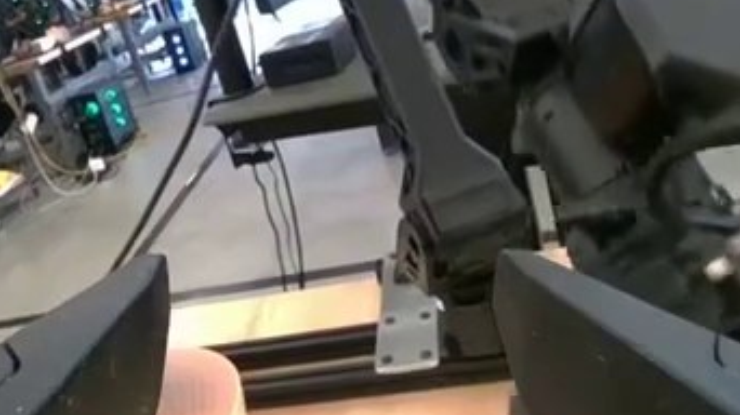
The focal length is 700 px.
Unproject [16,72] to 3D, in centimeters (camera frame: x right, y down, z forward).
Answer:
(-215.2, -81.8, 395.6)

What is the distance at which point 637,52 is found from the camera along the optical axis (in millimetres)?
243

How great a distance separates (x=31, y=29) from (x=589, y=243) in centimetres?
491.9

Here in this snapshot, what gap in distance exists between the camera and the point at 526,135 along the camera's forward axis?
0.329 m

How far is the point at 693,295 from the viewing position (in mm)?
271

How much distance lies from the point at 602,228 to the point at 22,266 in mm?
3447

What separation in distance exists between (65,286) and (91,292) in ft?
10.281

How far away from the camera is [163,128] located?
4.800m

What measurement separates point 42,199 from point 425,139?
4081mm

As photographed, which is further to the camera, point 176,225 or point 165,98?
point 165,98

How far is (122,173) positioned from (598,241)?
419.8cm

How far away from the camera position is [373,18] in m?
0.506

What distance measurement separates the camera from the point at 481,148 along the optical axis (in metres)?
0.519

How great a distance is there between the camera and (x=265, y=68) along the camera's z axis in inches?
37.81

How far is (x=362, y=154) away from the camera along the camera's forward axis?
11.273ft

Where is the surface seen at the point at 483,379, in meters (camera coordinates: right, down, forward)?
(0.082, 0.128, 0.555)

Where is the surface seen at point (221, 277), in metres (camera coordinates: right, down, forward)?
(-0.578, 0.272, 2.694)

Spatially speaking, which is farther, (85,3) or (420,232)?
(85,3)

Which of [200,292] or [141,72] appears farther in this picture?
[141,72]

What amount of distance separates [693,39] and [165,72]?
18.069 feet

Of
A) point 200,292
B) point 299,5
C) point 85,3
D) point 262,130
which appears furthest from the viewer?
point 85,3

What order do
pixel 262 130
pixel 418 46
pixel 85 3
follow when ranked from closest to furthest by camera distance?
pixel 418 46, pixel 262 130, pixel 85 3

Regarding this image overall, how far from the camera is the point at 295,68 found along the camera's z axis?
3.126ft
